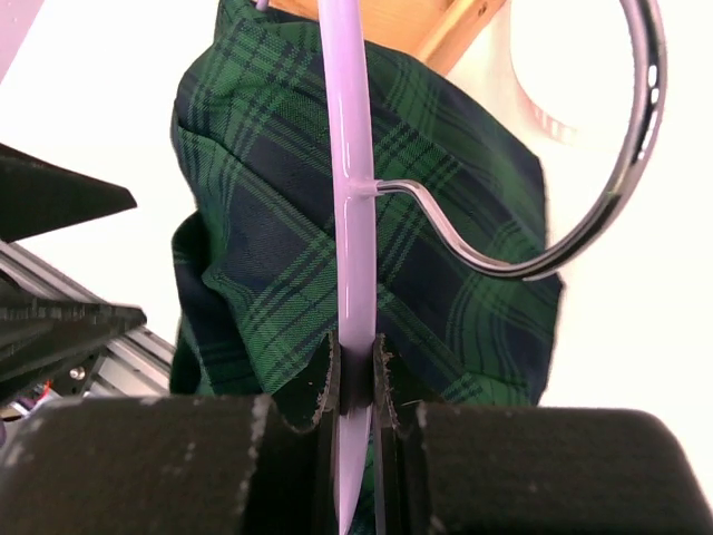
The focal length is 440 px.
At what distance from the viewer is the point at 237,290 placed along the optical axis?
0.679 feet

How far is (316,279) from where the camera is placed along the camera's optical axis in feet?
0.635

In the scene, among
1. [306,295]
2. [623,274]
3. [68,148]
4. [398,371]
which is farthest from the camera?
[68,148]

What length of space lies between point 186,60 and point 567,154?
0.423 meters

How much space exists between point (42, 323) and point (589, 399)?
0.388 metres

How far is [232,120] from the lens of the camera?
0.198m

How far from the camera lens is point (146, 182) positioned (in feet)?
1.633

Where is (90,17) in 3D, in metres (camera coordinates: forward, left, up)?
(0.548, 0.339, 0.325)

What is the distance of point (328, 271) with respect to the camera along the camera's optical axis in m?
0.192

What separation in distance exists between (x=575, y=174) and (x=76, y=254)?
1.772 feet

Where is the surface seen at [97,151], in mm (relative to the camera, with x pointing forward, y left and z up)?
(520, 314, 150)

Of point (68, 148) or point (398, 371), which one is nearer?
point (398, 371)

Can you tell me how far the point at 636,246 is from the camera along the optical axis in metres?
0.373

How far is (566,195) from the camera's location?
389 millimetres

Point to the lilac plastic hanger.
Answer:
[349, 167]

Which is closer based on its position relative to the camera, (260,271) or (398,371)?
(398,371)

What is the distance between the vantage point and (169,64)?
0.507 metres

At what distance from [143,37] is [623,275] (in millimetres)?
580
